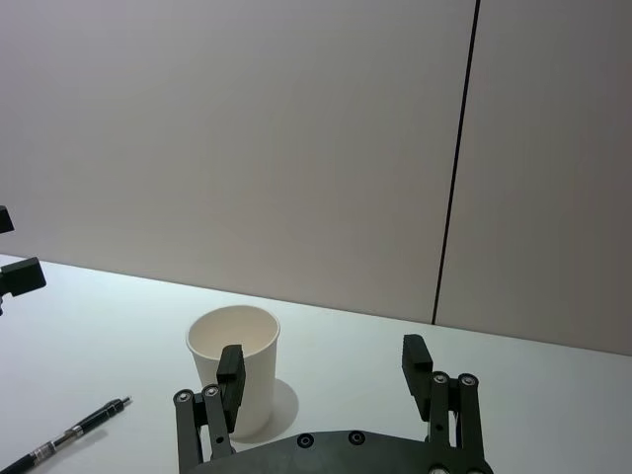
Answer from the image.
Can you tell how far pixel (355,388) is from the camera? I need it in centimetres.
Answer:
About 48.3 centimeters
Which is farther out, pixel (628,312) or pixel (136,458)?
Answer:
Pixel (628,312)
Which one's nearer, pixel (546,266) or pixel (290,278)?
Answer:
Pixel (546,266)
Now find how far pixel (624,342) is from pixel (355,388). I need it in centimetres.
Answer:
About 38.1 centimeters
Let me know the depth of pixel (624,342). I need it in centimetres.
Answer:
About 53.0 centimeters
